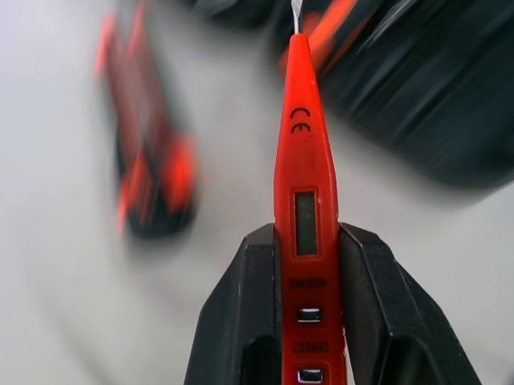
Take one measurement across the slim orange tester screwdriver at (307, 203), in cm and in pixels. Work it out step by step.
Actual size ≈ 1.5 cm
Opposite edges: (275, 205), (336, 202)
Size in the image = √((336 - 275)² + (205 - 202)²) = 61 px
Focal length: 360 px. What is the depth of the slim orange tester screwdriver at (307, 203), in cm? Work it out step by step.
Distance = focal length × actual size / size in the image = 360 × 1.5 / 61 = 8.9 cm
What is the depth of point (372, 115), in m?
0.158
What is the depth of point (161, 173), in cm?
15.4
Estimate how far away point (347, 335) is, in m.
0.082
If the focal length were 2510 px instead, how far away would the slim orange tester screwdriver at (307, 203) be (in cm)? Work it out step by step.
Distance = focal length × actual size / size in the image = 2510 × 1.5 / 61 = 61.7 cm
